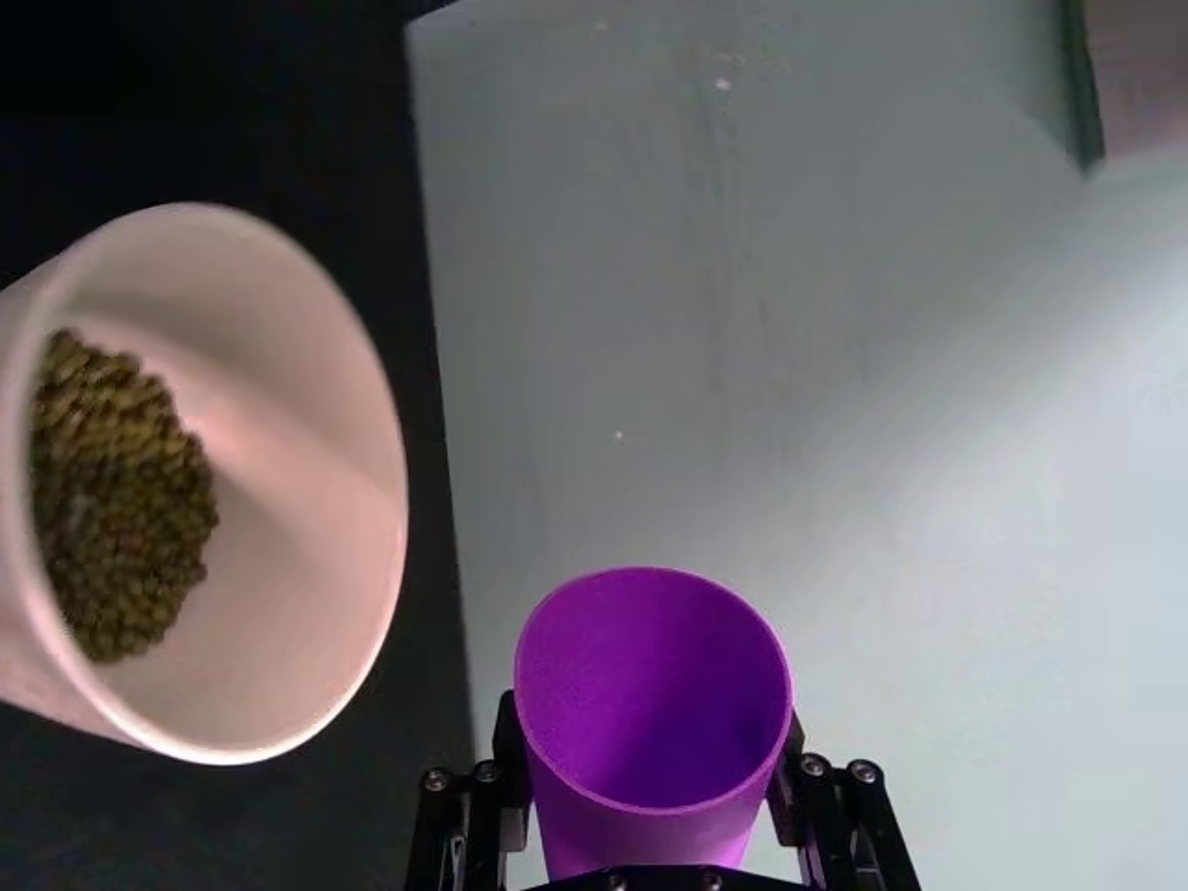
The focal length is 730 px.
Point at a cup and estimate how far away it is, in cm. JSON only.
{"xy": [262, 351], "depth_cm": 22.1}
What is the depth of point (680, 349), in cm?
71.3
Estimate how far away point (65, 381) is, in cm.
19.5
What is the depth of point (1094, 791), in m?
0.62
